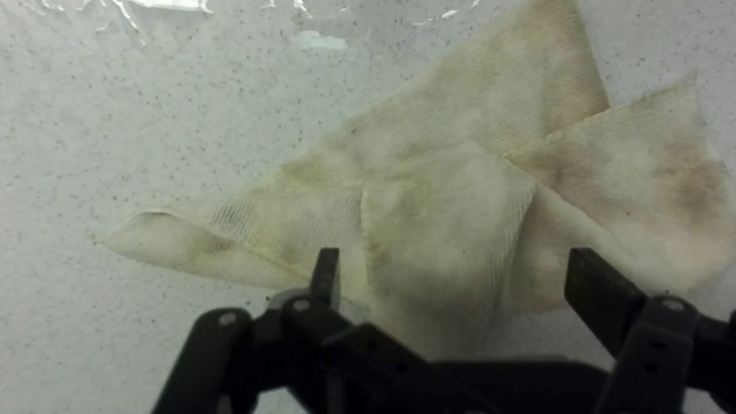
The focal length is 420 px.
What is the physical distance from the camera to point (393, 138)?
0.229 meters

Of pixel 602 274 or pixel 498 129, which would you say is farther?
pixel 498 129

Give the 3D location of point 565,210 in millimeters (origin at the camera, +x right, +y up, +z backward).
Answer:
(105, -2, -226)

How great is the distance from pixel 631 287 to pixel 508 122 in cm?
12.5

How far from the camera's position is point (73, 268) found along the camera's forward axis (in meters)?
0.245

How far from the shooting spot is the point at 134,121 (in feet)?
0.758

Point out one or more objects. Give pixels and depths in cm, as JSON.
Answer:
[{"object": "towel", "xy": [443, 212], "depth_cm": 21.9}]

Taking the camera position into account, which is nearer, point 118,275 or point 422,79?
point 422,79

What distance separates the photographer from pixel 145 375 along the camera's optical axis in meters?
0.255

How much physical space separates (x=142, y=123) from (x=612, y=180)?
26.1 centimetres

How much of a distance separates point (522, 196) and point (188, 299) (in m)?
0.196

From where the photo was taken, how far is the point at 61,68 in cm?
22.7

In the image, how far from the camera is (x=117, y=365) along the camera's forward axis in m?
0.254

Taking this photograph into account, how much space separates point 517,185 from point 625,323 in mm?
102

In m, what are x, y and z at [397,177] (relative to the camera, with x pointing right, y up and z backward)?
(0.015, 0.016, -0.229)

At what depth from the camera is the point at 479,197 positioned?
0.707 feet

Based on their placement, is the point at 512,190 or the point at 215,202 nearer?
the point at 512,190

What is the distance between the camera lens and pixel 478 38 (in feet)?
0.727
